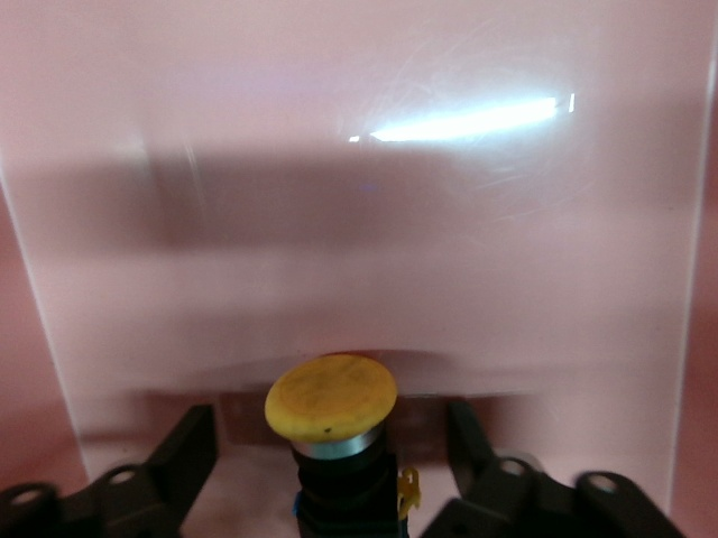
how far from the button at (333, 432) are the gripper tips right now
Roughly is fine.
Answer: I'd put it at 5 cm.
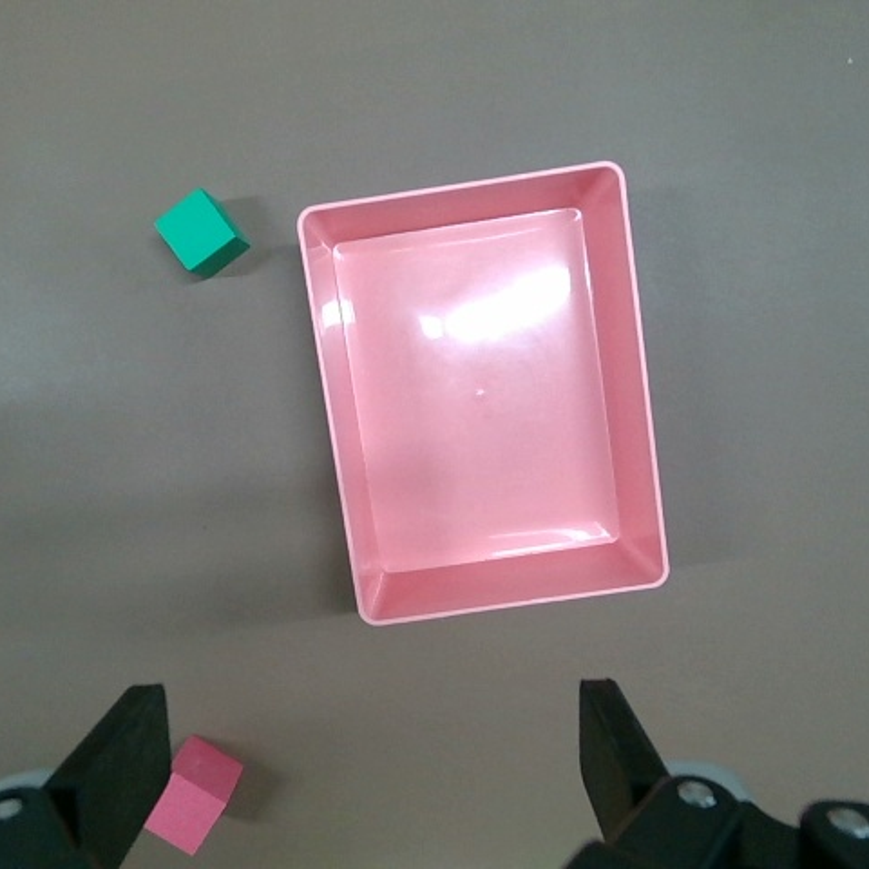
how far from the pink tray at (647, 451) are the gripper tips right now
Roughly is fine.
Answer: I'd put it at 41 cm.
